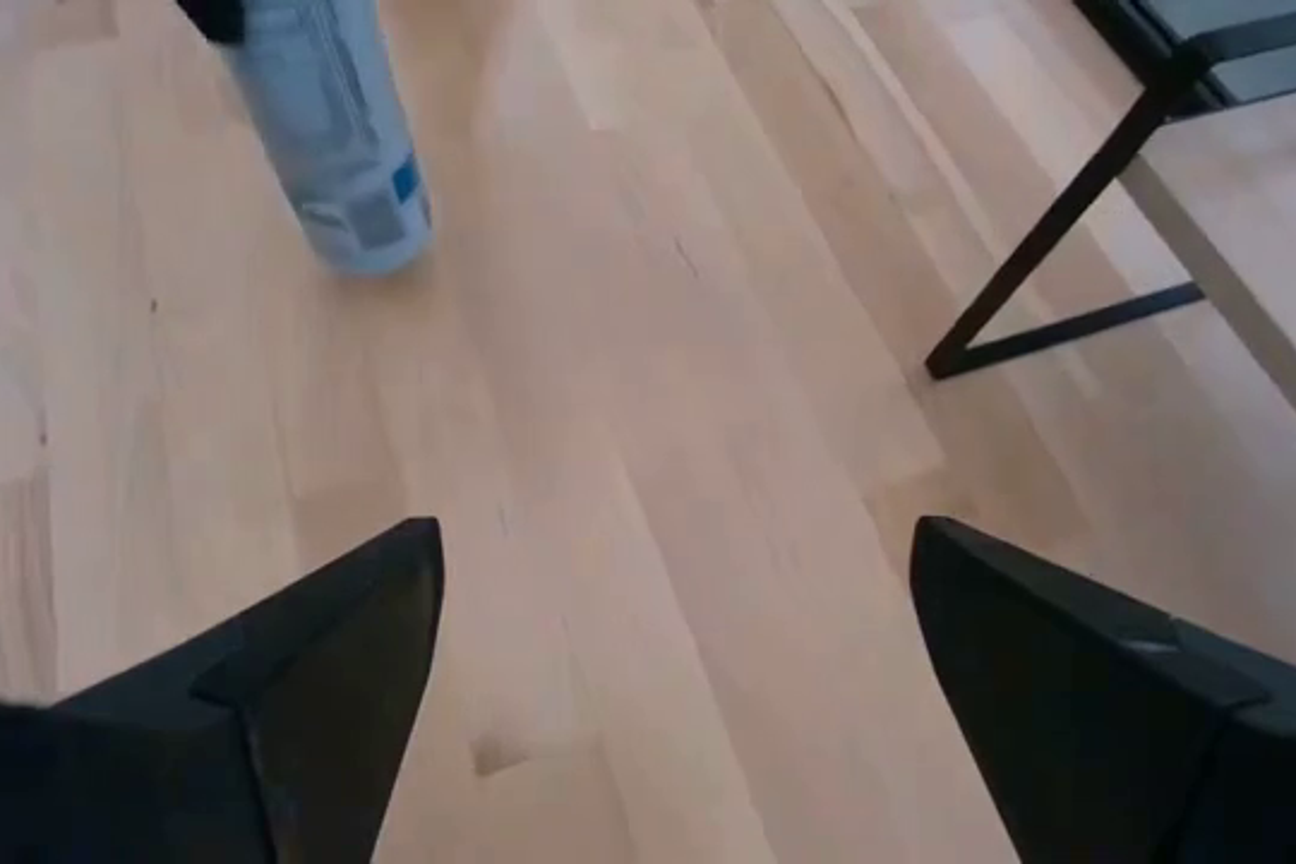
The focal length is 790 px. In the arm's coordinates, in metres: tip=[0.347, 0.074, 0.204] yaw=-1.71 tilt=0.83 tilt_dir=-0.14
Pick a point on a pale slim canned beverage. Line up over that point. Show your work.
Pale slim canned beverage: at (303, 46)
Going straight down, the gripper lands at: (633, 729)
Offset right in the image ≈ -0.116 m
Offset up in the image ≈ 0.209 m
Image right, in the arm's axes = (cos(yaw), sin(yaw)) = (cos(-1.71), sin(-1.71)) = (-0.139, -0.990)
Image up, in the arm's axes = (-sin(yaw), cos(yaw)) = (0.990, -0.139)
Move = offset right · image right + offset up · image up = -0.116 · (-0.139, -0.990) + 0.209 · (0.990, -0.139) = (0.223, 0.086) m
New position = tip + move = (0.347, 0.074) + (0.223, 0.086) = (0.570, 0.160) m
Length of the move = √(0.223² + 0.086²) = 0.239 m
Already lined up (within 0.02 m)? 0.239 ≥ 0.02, so no
